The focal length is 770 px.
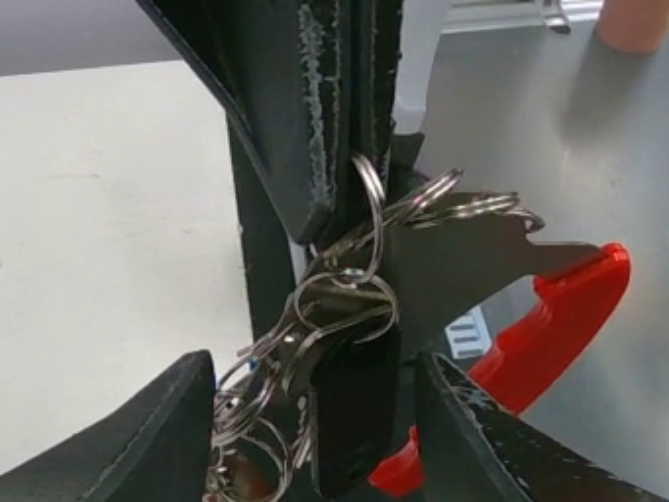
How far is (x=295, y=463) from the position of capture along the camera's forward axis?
16.0 centimetres

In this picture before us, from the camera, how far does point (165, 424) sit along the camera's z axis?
10.4 centimetres

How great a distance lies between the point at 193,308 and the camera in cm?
55.1

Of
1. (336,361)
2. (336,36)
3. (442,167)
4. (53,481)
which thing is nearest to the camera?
(53,481)

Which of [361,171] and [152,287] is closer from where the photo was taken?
[361,171]

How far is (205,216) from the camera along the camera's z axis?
23.78 inches

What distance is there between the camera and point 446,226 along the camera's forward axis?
132 mm

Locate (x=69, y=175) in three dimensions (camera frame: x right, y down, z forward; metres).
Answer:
(-0.216, -0.061, 0.627)

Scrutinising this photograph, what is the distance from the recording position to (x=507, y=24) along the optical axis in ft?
2.49

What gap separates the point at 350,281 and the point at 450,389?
25mm

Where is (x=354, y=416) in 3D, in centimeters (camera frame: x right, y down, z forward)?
(0.4, 3.2, 14.8)

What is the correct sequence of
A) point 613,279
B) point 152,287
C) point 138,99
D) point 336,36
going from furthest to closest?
point 138,99 → point 152,287 → point 613,279 → point 336,36

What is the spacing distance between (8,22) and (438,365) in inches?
27.69

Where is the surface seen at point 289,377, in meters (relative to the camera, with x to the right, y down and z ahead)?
(-0.008, 0.024, 0.143)

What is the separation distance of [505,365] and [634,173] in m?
0.51

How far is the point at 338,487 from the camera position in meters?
0.16

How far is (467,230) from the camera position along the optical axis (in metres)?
0.13

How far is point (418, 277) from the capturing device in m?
0.14

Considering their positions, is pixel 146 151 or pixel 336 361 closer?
pixel 336 361

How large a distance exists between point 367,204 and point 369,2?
32 mm

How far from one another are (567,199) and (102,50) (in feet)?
1.51

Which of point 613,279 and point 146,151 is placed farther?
point 146,151

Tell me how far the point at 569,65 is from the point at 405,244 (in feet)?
2.15
